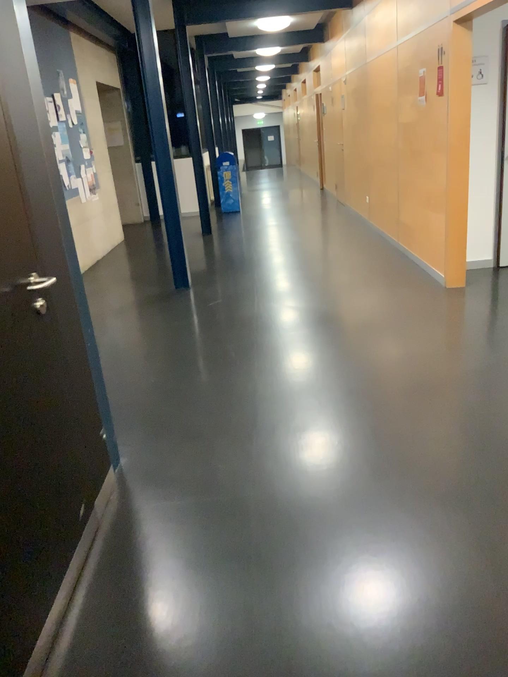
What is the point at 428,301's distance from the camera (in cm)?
445

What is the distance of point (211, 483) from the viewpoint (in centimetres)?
242

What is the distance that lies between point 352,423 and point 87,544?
1.35 metres

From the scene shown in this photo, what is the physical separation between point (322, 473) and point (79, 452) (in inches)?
39.5

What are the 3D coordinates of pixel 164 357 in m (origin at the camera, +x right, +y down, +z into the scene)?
(-0.61, 0.18, 3.87)

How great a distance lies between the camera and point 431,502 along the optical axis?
215 cm

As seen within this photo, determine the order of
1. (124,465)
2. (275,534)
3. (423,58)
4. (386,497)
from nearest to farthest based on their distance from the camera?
(275,534) < (386,497) < (124,465) < (423,58)

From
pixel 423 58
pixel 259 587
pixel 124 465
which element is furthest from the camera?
pixel 423 58

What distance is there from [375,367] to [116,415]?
5.01 ft

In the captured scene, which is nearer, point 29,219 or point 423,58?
point 29,219

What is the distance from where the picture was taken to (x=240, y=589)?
183 cm

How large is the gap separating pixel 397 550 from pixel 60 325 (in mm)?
1418

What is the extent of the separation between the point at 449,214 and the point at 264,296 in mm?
1663

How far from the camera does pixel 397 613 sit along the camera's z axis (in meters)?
1.69

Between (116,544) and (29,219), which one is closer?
(29,219)

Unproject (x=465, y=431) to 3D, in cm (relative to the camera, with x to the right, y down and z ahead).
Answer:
(98, 46, 261)

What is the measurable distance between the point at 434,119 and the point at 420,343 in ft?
6.90

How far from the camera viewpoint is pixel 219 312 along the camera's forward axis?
15.3ft

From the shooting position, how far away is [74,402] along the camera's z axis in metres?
2.09

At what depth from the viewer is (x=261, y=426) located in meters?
2.87

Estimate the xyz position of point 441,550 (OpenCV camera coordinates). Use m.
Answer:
(0.64, 0.74, 1.91)

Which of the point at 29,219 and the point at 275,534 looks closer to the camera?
the point at 29,219

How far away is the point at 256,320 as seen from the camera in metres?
4.40
